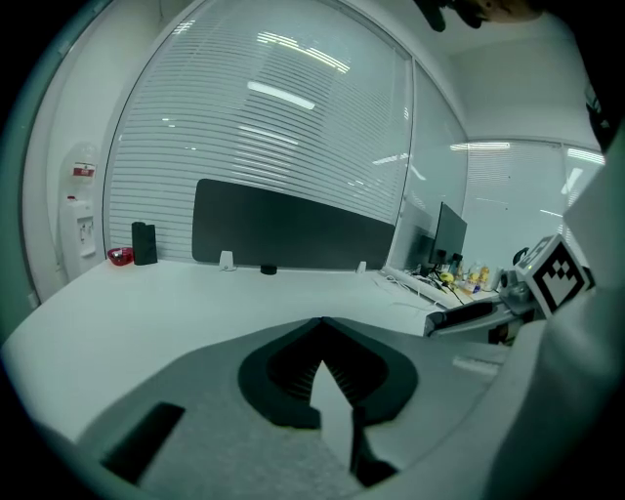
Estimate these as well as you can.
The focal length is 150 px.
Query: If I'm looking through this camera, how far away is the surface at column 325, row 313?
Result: about 32.1 cm
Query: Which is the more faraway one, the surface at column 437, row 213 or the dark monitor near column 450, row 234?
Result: the surface at column 437, row 213
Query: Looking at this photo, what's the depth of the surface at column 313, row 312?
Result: about 32.0 cm
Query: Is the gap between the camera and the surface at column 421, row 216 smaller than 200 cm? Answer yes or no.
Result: yes
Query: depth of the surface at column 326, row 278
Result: about 51.2 cm
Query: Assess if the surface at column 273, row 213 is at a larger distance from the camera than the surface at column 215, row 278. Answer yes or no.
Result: yes
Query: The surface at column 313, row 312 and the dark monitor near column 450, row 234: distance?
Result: about 103.3 cm
